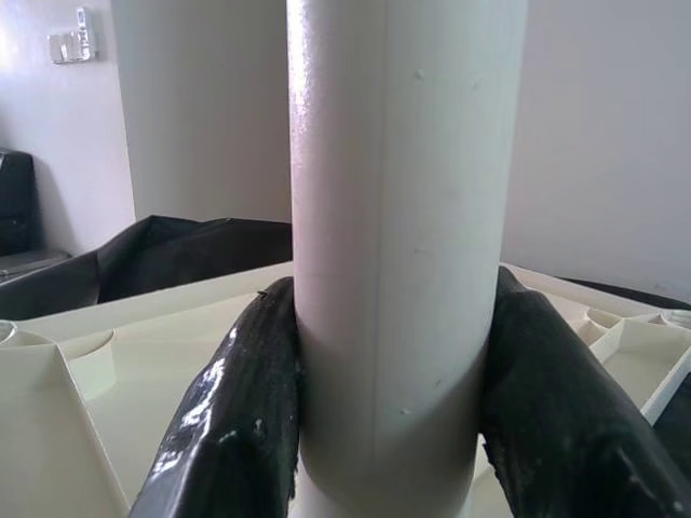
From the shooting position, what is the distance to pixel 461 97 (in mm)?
59

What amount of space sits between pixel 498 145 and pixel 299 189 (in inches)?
1.20

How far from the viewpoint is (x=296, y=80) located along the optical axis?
0.219 feet

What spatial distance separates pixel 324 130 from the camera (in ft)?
0.21

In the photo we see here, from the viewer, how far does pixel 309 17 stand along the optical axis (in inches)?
2.42

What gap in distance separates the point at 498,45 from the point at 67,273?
21.52 inches

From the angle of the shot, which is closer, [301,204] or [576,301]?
[301,204]

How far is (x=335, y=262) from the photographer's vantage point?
2.58 inches

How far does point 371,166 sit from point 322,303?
2.3cm

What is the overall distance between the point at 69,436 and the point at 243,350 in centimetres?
20.1

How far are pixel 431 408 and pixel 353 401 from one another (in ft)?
0.04

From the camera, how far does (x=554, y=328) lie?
6.6 cm

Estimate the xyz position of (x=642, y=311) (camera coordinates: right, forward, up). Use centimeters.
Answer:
(28.0, 40.6, -5.4)

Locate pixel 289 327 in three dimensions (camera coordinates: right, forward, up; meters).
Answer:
(-0.009, 0.073, -0.012)

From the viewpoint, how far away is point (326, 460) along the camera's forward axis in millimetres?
75

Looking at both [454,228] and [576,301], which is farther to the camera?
[576,301]

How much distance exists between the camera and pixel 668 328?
0.37m

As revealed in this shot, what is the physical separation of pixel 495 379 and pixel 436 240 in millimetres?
25

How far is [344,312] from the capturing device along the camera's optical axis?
66 millimetres

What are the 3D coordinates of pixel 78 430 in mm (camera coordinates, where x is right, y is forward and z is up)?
(-130, 216, -87)

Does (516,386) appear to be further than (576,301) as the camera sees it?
No
